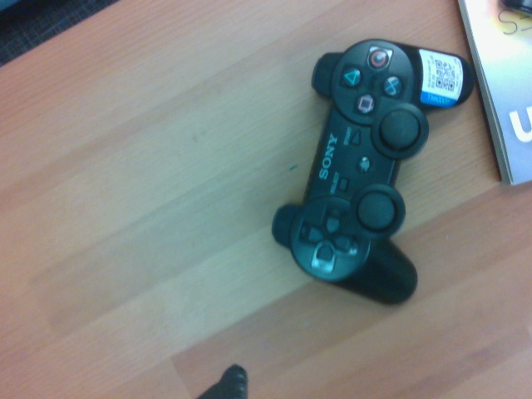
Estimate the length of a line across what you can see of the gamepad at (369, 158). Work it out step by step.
Actual size ≈ 13.1 cm
Endpoints: (334, 283), (403, 44)
Size in pixels = √((403 - 334)² + (283 - 44)²) = 249 px
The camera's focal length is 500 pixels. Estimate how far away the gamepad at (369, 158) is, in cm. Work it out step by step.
Distance = focal length × actual size / size in pixels = 500 × 13.1 / 249 = 26.3 cm
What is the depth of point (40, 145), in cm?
31.0
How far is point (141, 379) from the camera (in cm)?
31.0
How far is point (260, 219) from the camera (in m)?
0.306
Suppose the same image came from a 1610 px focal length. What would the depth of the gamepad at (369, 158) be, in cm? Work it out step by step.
Distance = focal length × actual size / size in pixels = 1610 × 13.1 / 249 = 84.7 cm
